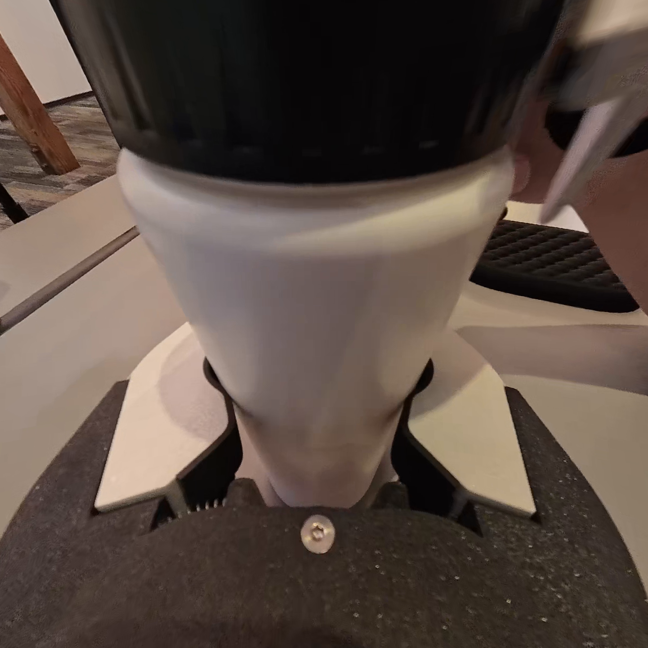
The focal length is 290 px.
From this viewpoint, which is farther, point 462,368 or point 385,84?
point 462,368

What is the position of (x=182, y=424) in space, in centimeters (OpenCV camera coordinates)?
(-3.5, 2.5, 7.2)

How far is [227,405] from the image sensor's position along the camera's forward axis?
0.077 metres

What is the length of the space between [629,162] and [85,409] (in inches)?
13.88

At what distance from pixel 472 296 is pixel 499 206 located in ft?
0.920

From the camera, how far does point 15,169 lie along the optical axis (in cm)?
236.7

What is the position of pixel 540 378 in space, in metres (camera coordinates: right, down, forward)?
(0.174, 0.044, 0.234)

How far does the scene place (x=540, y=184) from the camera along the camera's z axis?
5.09 inches

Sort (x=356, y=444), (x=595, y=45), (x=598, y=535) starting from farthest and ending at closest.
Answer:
(x=356, y=444)
(x=598, y=535)
(x=595, y=45)

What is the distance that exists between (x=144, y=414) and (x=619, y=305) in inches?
15.44

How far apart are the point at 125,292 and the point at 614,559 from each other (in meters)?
0.366

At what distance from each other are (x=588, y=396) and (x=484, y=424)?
8.72 inches

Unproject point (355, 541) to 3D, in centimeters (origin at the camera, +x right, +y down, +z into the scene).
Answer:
(0.5, 3.6, 4.8)

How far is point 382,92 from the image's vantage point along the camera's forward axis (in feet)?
0.112

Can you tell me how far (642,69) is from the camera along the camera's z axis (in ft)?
0.102

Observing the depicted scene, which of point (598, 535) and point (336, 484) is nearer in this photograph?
point (598, 535)

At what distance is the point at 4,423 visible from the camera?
0.669 feet

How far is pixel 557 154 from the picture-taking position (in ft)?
0.377

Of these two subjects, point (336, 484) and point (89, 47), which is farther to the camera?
point (336, 484)

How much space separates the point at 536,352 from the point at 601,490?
10.9 cm

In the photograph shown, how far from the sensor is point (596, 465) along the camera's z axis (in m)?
0.190

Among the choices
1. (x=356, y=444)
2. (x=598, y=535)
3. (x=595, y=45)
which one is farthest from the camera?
(x=356, y=444)

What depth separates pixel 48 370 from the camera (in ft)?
0.770
